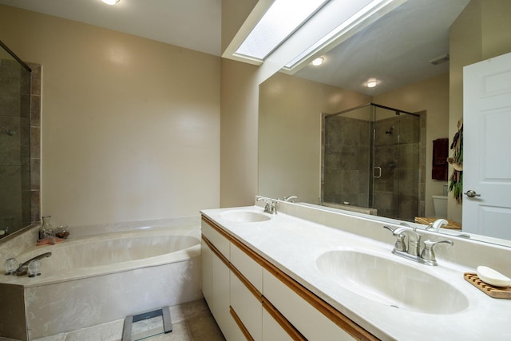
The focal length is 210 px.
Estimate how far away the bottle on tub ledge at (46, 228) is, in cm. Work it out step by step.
Edges: (44, 215), (46, 237)
Actual size ≈ 21.1 cm
Size in pixels = √((46 − 44)² + (237 − 215)²) = 22 px
Distance = focal length × actual size ÷ size in pixels = 210 × 21.1 ÷ 22 = 201.4 cm
